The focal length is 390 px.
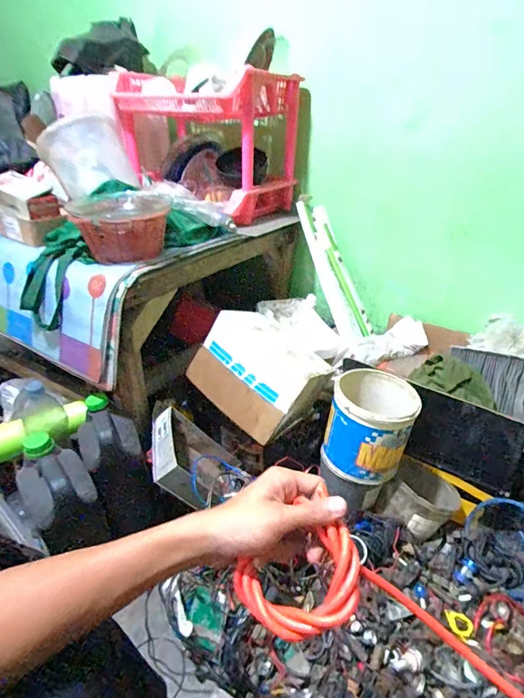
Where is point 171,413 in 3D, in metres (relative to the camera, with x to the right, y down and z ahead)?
(-0.209, 0.151, 0.901)

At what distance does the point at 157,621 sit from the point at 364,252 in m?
1.083

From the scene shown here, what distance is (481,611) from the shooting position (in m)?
0.777

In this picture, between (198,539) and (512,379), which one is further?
(512,379)

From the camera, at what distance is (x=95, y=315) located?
78.0 centimetres

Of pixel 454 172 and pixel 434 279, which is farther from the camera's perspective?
pixel 434 279

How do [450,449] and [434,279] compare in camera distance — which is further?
[434,279]

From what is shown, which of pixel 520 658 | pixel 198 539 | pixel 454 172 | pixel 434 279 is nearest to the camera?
pixel 198 539

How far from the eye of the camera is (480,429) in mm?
894

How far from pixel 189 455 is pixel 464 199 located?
37.73 inches

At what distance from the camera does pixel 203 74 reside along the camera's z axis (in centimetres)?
109.6

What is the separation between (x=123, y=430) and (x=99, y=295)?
0.281 m

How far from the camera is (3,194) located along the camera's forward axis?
84.0cm

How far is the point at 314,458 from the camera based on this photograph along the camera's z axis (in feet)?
3.335

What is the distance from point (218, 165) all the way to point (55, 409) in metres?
0.780

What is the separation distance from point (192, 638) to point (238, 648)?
102 millimetres

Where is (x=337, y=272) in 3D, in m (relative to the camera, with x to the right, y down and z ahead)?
(0.228, -0.230, 1.166)

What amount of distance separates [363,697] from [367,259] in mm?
1042

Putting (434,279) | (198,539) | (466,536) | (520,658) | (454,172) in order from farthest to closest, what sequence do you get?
1. (434,279)
2. (454,172)
3. (466,536)
4. (520,658)
5. (198,539)

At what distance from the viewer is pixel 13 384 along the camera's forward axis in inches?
40.74

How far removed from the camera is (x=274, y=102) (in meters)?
1.062

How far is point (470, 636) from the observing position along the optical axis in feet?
2.403

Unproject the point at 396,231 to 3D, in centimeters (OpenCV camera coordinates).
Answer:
(39.5, -34.6, 114.1)
